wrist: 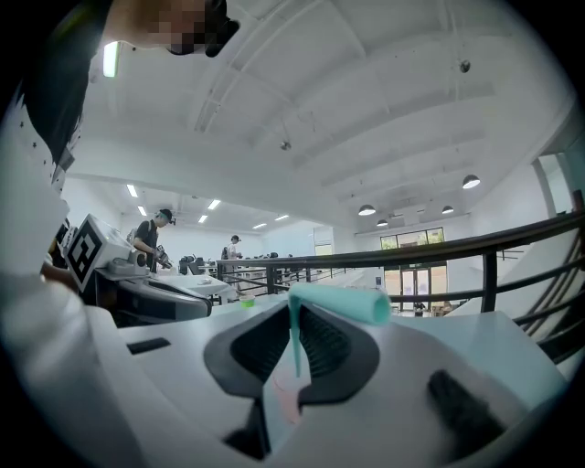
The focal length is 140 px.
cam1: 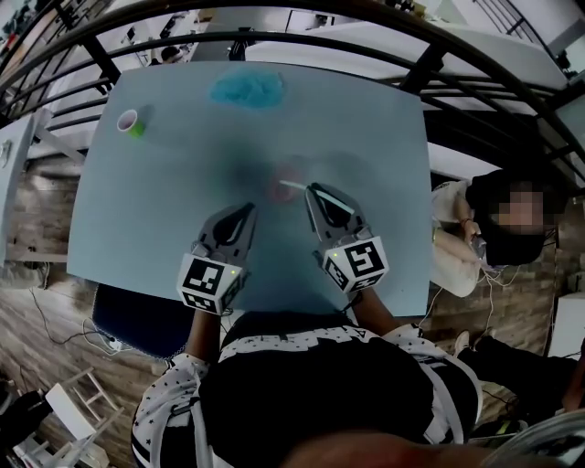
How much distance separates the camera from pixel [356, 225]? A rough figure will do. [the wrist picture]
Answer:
That's 7.4 m.
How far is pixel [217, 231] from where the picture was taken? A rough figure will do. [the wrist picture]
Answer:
Pixel [217, 231] sits about 6.3 m away.
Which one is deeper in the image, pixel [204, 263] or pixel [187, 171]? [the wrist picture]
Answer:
The more distant is pixel [204, 263].
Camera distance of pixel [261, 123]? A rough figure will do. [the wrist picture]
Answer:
The camera is 2.5 m from pixel [261, 123].
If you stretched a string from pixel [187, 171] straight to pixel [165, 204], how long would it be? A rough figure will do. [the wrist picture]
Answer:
They're about 4.2 m apart.
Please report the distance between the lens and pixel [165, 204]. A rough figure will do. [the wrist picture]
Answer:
Looks like 4.6 m.
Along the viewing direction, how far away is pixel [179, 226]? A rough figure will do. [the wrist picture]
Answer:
Approximately 5.3 m.
